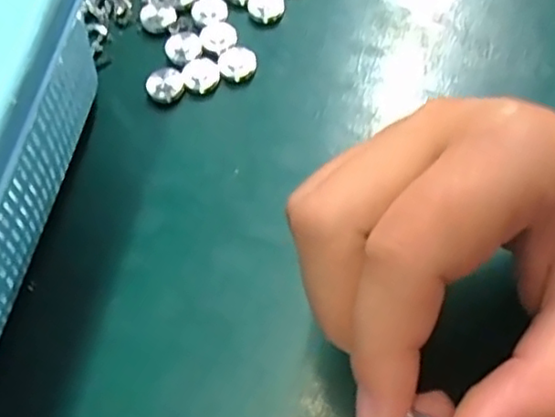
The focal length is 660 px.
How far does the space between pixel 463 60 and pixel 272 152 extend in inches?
3.51

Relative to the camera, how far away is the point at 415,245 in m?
0.13

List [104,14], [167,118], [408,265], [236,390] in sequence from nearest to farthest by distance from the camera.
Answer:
[408,265], [236,390], [167,118], [104,14]

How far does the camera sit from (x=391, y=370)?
0.14 m

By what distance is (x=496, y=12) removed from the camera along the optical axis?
0.28 meters

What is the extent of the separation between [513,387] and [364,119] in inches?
5.94

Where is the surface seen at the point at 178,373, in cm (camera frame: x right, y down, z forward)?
(-3.4, 5.7, 22.6)

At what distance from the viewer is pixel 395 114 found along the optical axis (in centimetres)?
27.0

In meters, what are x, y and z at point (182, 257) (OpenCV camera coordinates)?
(-0.036, 0.019, 0.246)

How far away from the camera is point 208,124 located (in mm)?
272

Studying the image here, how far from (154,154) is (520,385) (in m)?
0.17

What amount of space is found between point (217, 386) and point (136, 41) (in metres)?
0.16

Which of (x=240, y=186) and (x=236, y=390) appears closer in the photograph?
(x=236, y=390)

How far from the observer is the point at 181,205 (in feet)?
0.84

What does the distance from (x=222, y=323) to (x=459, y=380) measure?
0.08 meters

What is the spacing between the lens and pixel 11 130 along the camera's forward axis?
0.16m

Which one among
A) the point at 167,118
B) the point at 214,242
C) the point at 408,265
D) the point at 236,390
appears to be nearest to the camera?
the point at 408,265

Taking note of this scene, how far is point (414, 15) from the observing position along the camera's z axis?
0.29m

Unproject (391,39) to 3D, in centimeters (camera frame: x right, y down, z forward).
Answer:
(4.9, -7.2, 28.3)

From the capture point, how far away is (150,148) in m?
0.27

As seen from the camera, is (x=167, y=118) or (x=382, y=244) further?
(x=167, y=118)

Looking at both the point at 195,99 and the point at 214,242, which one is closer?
the point at 214,242
